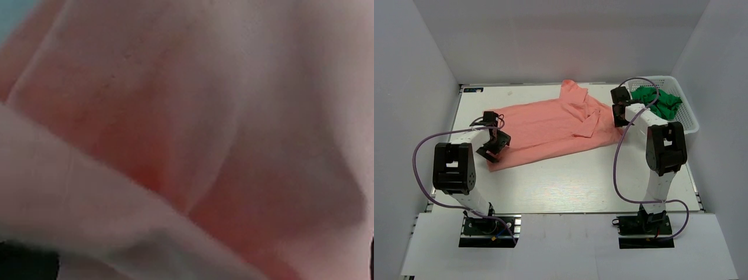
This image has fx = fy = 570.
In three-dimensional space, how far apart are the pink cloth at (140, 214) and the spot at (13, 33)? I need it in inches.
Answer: 1.9
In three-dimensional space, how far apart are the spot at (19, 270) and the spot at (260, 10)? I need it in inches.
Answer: 3.1
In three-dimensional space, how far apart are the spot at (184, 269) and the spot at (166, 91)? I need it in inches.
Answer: 1.7
